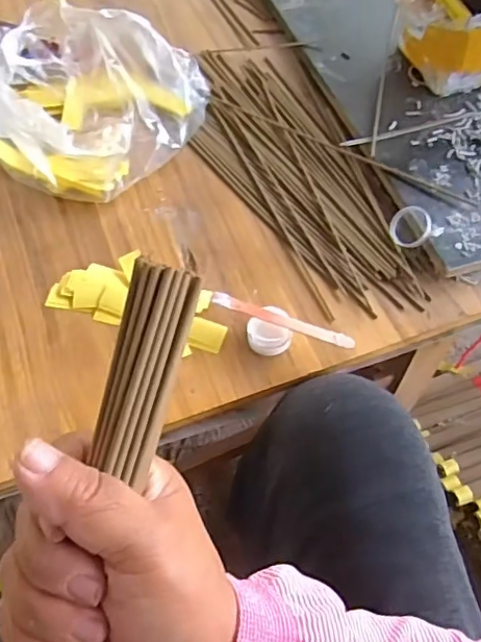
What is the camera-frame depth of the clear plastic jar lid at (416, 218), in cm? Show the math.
Opposite edges: (388, 229), (433, 229)
Actual size parallel to the image plane ≈ 4.2 cm
Size in the image = 433 - 388 = 45 px
Focal length ≈ 590 px
Distance from the camera = focal length * actual size / size in the image = 590 * 4.2 / 45 = 55.1 cm
